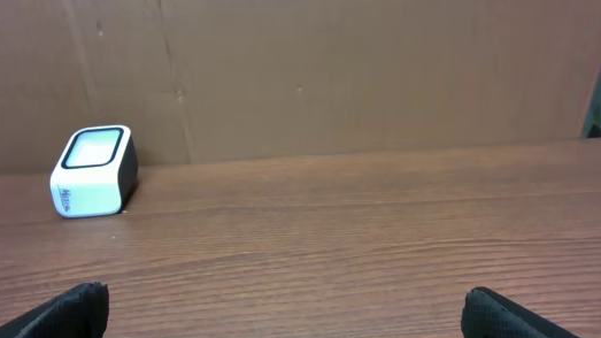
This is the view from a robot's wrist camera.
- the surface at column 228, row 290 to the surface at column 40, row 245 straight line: 260 millimetres
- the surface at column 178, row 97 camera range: 592 millimetres
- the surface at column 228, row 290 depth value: 355 millimetres
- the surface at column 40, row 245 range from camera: 437 millimetres
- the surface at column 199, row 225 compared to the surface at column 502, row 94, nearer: the surface at column 199, row 225
